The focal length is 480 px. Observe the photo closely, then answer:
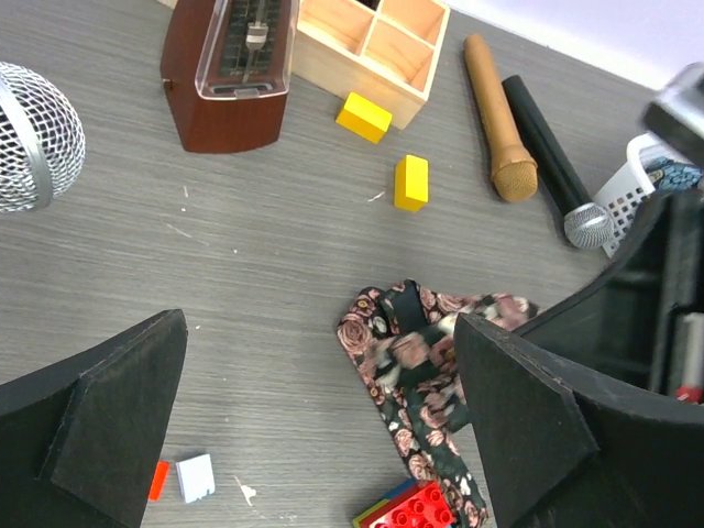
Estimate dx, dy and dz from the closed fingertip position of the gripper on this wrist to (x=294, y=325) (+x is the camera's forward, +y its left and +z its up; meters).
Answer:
(0.251, 0.038, -0.033)

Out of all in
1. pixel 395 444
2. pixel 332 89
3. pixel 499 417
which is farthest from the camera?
pixel 332 89

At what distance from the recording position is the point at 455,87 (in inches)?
23.55

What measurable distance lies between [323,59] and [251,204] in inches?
6.72

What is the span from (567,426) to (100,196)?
382 millimetres

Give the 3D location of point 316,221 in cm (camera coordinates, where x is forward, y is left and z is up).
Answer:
(44.5, 3.4, 4.0)

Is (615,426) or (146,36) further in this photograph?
(146,36)

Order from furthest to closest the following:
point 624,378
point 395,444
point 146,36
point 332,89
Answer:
point 332,89 > point 146,36 > point 395,444 > point 624,378

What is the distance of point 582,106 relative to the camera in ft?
2.294

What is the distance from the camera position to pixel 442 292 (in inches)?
18.72

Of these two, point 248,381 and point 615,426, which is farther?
point 248,381

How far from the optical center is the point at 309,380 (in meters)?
0.389

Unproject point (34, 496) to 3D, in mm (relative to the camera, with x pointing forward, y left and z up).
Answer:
(70, 49, -36)

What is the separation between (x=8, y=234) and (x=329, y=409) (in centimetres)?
27.8

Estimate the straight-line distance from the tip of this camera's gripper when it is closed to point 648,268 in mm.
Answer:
150

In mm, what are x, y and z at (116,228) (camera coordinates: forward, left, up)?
(367, 188, 28)

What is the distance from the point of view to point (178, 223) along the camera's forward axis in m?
0.389

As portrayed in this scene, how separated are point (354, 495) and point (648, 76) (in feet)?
2.653

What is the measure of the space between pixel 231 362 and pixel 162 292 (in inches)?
3.04

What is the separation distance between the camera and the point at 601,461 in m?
0.074

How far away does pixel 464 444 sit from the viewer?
422 mm

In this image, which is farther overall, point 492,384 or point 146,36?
point 146,36

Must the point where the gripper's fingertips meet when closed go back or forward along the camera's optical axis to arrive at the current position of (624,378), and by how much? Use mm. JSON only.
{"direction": "forward", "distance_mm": 62}

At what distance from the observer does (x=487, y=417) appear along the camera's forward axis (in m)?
0.121

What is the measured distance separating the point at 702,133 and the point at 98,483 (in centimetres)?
25.3

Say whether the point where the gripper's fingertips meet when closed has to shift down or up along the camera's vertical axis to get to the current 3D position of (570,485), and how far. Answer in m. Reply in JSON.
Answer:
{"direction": "down", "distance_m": 0.019}

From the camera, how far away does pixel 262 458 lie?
0.352 metres
